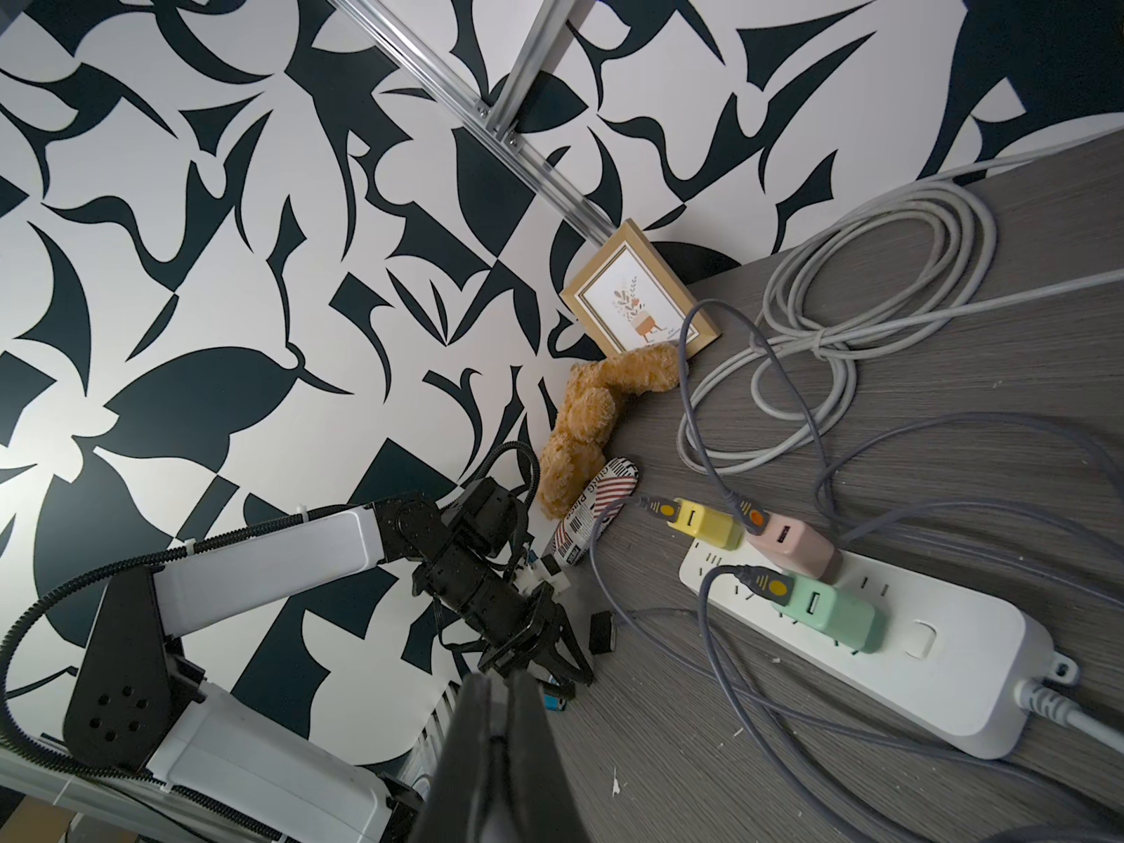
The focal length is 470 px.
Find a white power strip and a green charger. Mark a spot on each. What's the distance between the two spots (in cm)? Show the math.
White power strip: at (951, 662), depth ≈ 25.2 cm
Green charger: at (830, 610), depth ≈ 27.1 cm
Offset across the image ≈ 5.6 cm
Depth offset = 27.1 − 25.2 = 1.9 cm
Straight-line distance = √(offset across the image² + depth offset²) = √(5.6² + 1.9²) = 5.9 cm
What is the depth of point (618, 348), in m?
0.72
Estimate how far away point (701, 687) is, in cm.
39.7
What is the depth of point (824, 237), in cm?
53.9
